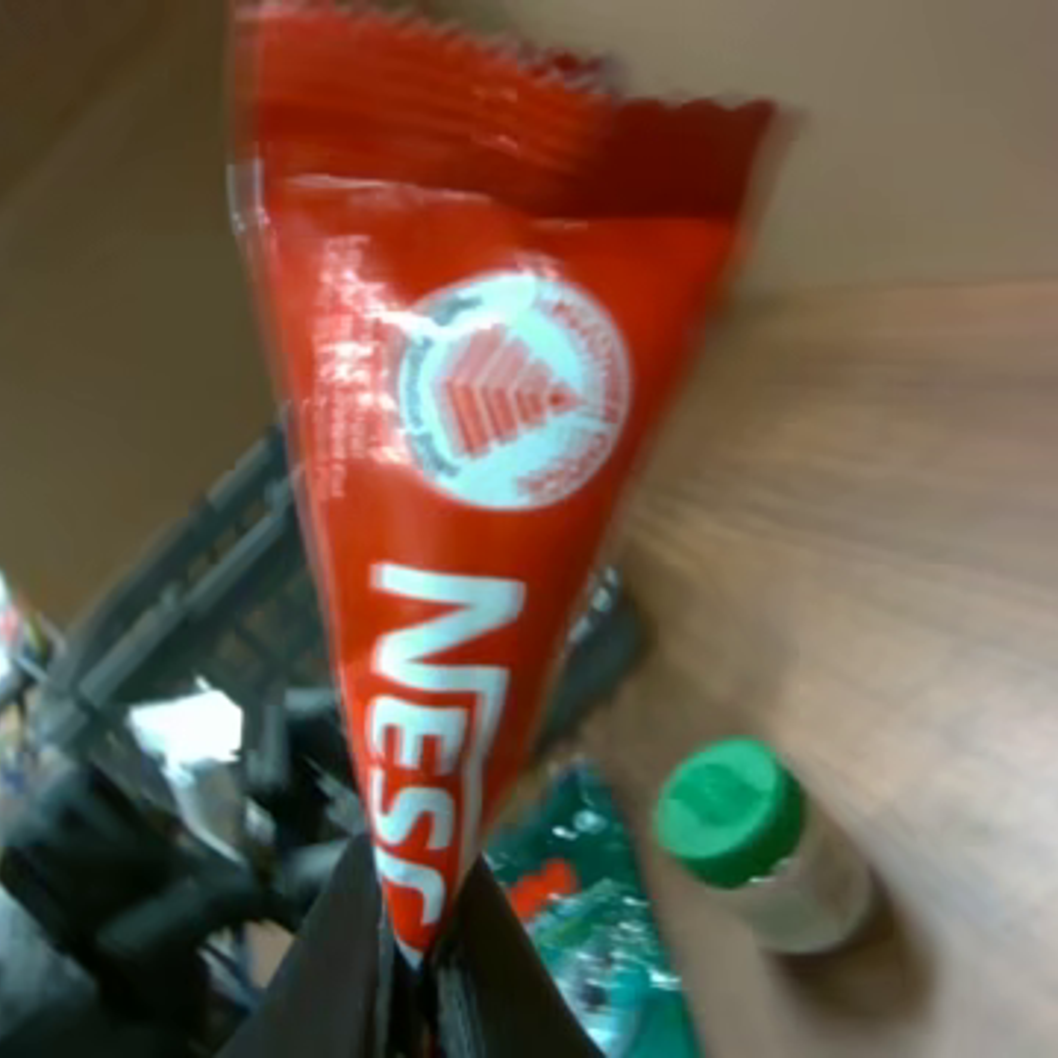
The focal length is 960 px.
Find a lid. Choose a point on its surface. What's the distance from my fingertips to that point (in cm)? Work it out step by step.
Where the fingertips would meet: at (412, 875), depth ≈ 9.5 cm
Lid: at (727, 818), depth ≈ 42.2 cm
Forward = object depth − fingertip depth = 42.2 − 9.5 = 32.7 cm
Right of the fingertips ≈ 13.9 cm
Down from the fingertips ≈ 9.5 cm
Total distance = √(forward² + right² + down²) = √(32.7² + 13.9² + 9.5²) = 36.8 cm
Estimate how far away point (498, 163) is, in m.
0.068
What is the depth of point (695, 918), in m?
0.503
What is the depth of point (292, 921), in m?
0.443
